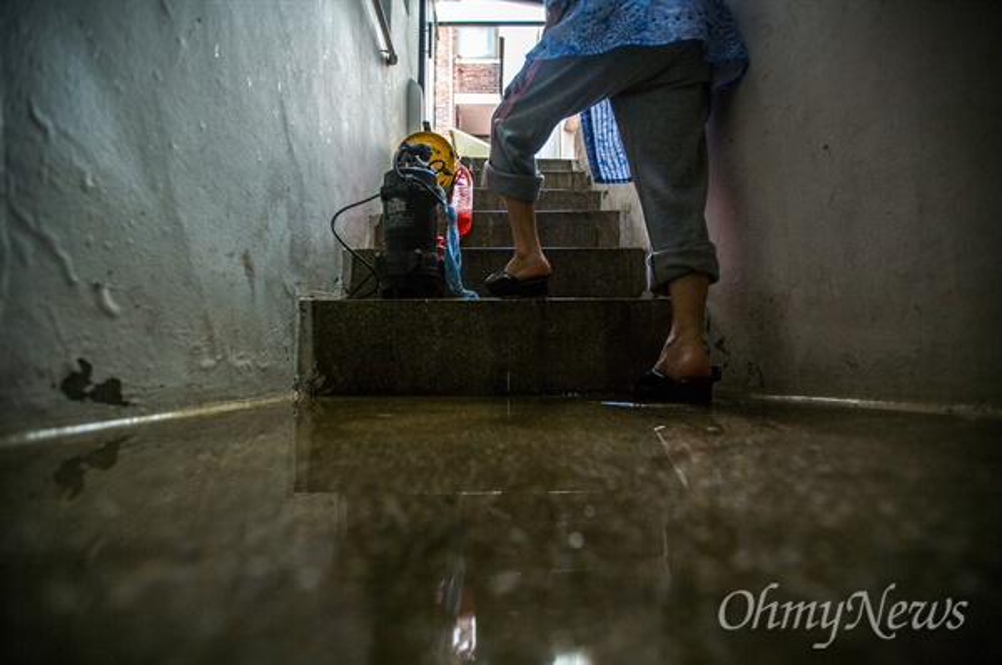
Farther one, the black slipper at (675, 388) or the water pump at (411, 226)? the water pump
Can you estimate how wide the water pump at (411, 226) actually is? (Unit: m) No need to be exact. 0.14 m
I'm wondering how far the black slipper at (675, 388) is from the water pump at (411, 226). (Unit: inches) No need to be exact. 33 in
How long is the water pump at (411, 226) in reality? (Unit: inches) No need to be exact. 16 in
